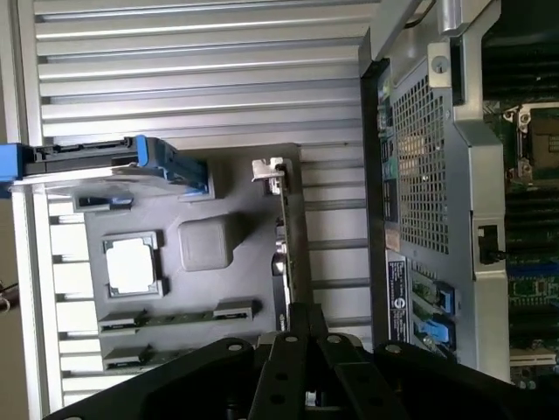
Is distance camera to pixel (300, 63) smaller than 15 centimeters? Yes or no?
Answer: no
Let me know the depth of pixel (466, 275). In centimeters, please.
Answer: roughly 17.9 centimeters
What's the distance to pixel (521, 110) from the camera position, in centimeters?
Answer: roughly 31.5 centimeters
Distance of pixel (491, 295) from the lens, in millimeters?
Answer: roughly 173 millimeters
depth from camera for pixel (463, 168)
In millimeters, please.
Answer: roughly 177 millimeters
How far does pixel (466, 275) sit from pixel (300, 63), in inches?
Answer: roughly 9.9 inches
